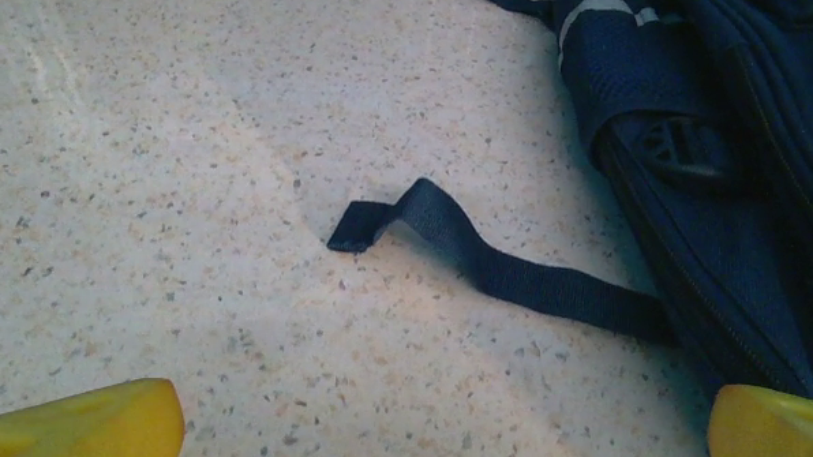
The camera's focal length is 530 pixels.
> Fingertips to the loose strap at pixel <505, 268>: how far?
Roughly 119 mm.
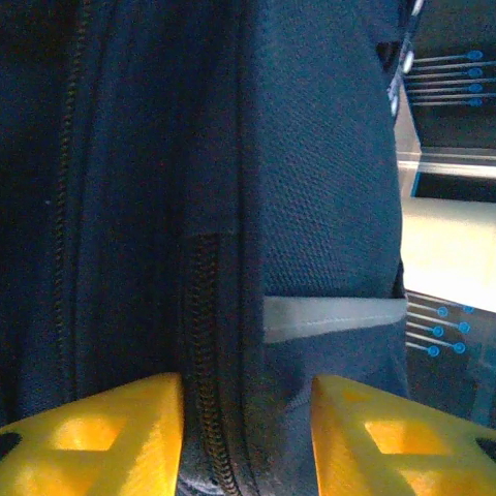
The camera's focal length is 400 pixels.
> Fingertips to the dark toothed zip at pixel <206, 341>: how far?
Roughly 21 mm.
